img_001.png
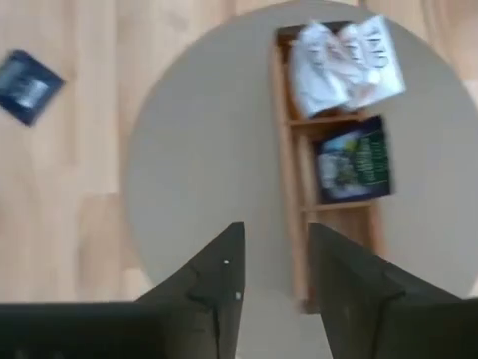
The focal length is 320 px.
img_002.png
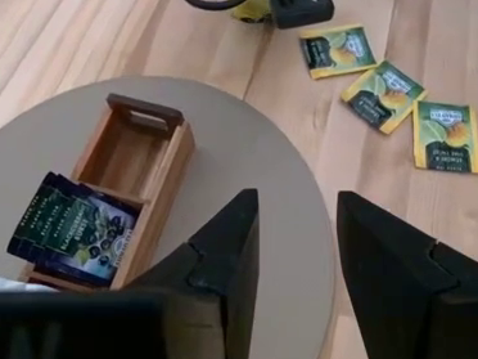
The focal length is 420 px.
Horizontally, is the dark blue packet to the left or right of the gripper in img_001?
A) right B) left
B) left

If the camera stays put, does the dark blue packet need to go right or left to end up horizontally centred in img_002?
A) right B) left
A) right

